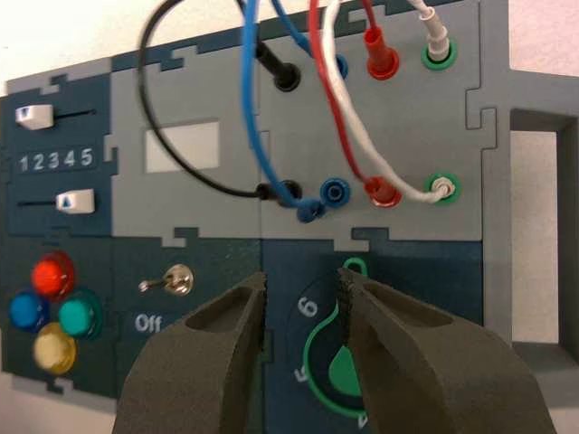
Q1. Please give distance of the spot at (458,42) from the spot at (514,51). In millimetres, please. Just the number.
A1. 97

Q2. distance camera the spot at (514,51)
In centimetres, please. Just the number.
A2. 22.7

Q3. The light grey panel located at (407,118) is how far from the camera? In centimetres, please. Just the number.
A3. 16.6

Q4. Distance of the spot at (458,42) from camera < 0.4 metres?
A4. yep

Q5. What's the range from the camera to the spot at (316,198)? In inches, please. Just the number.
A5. 7.1

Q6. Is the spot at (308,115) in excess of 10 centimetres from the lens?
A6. yep

